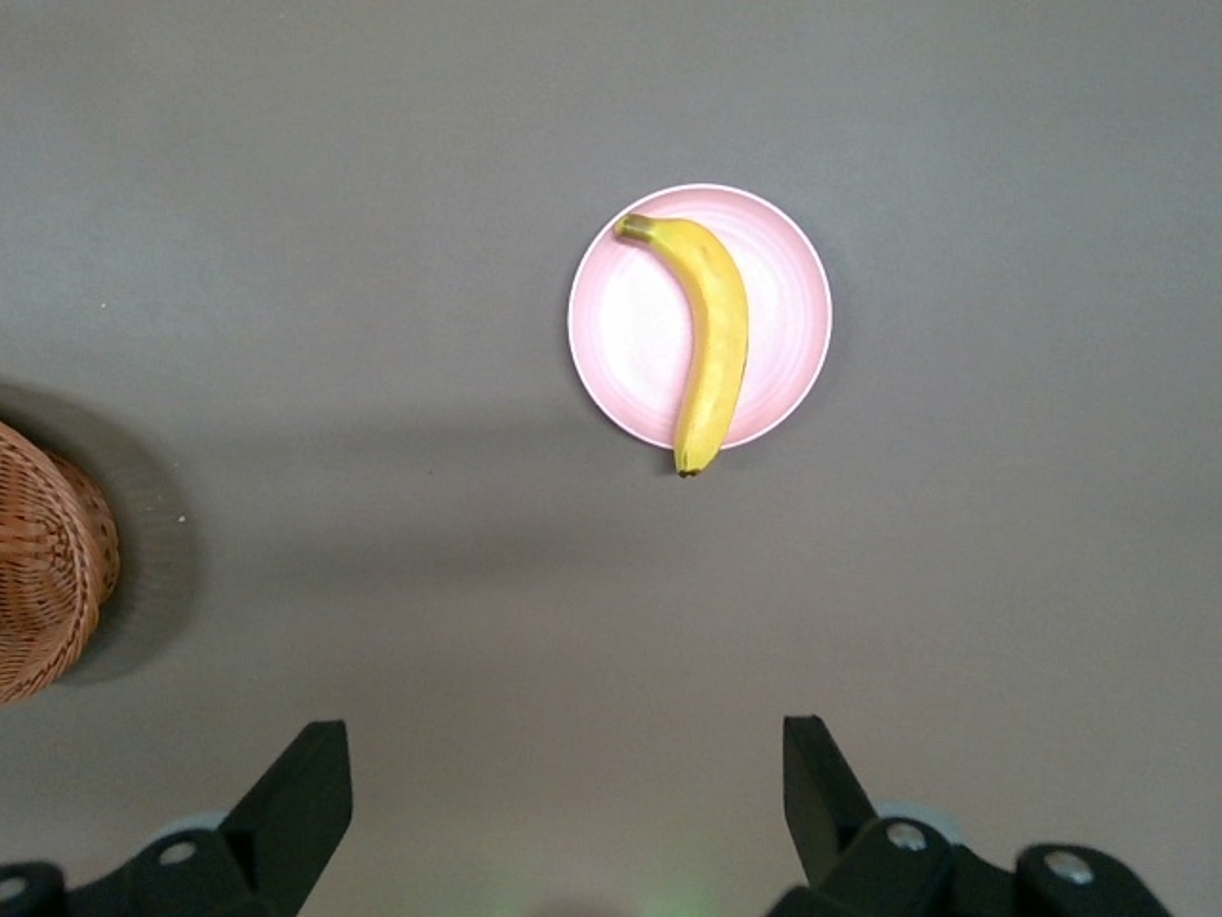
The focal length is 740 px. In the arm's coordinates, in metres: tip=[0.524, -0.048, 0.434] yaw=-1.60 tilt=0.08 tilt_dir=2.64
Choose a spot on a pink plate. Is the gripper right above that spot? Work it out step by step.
Pink plate: at (631, 319)
Going straight down, the gripper lands at: (615, 436)
Error right in the picture ≈ 0.012 m
Error up in the picture ≈ 0.092 m
Picture right, in the arm's axes = (cos(yaw), sin(yaw)) = (cos(-1.60), sin(-1.60)) = (-0.029, -1.000)
Picture up, in the arm's axes = (-sin(yaw), cos(yaw)) = (1.000, -0.029)
Move = error right · picture right + error up · picture up = 0.012 · (-0.029, -1.000) + 0.092 · (1.000, -0.029) = (0.092, -0.015) m
Target = tip + move = (0.524, -0.048) + (0.092, -0.015) = (0.616, -0.063) m
Length of the move = √(0.092² + (-0.015)²) = 0.093 m
Lined up (within 0.02 m)? 0.093 ≥ 0.02, so no
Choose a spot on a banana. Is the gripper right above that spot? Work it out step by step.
Banana: at (684, 247)
Going straight down, the gripper lands at: (615, 436)
Error right in the picture ≈ 0.052 m
Error up in the picture ≈ 0.143 m
Picture right, in the arm's axes = (cos(yaw), sin(yaw)) = (cos(-1.60), sin(-1.60)) = (-0.029, -1.000)
Picture up, in the arm's axes = (-sin(yaw), cos(yaw)) = (1.000, -0.029)
Move = error right · picture right + error up · picture up = 0.052 · (-0.029, -1.000) + 0.143 · (1.000, -0.029) = (0.141, -0.056) m
Target = tip + move = (0.524, -0.048) + (0.141, -0.056) = (0.665, -0.104) m
Length of the move = √(0.141² + (-0.056)²) = 0.152 m
Lined up (within 0.02 m)? 0.152 ≥ 0.02, so no
